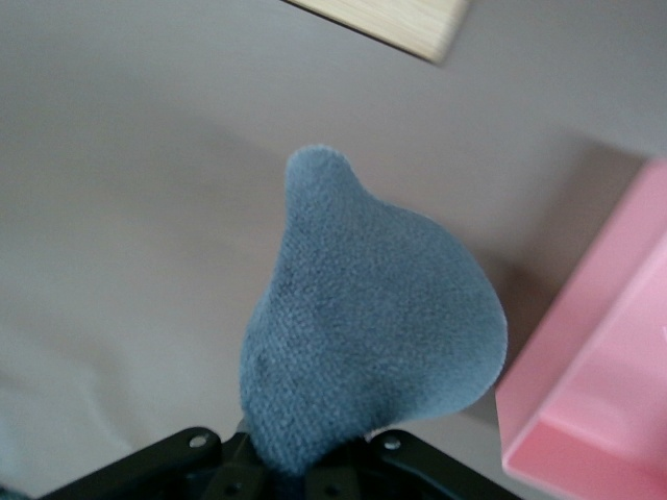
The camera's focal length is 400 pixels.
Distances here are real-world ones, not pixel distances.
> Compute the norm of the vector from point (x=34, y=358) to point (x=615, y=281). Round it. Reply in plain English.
That's roughly 0.73 m.
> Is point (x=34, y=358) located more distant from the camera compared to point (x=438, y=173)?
yes
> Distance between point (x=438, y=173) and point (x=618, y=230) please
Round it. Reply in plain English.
Best guess: 0.17 m.
